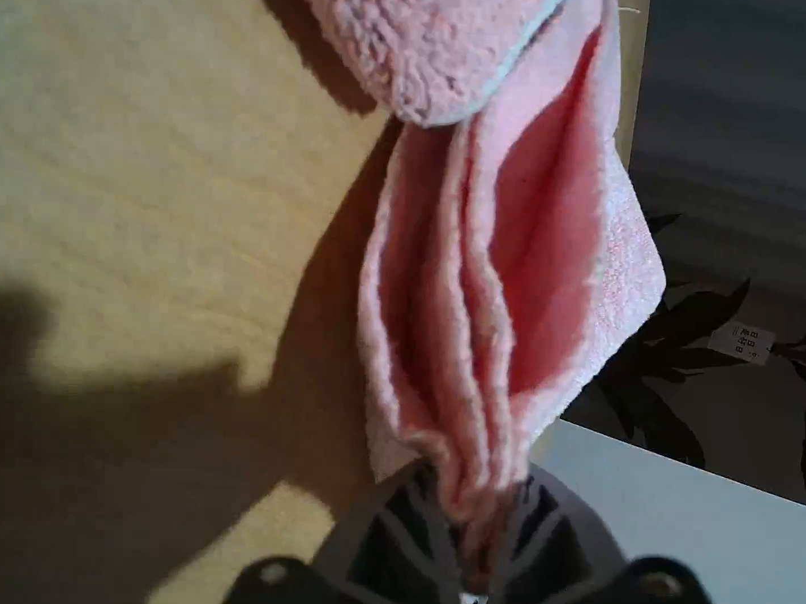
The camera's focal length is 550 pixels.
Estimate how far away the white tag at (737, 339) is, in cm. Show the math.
Real span ≈ 12.1 cm
Edge pixels: (715, 331), (770, 351)
Span in pixels = √((770 - 715)² + (351 - 331)²) = 59 px
Depth = focal length · real span / span in pixels = 550 · 12.1 / 59 = 112.8 cm
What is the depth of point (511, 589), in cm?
8.1
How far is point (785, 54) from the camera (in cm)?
83.5
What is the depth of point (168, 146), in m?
0.066
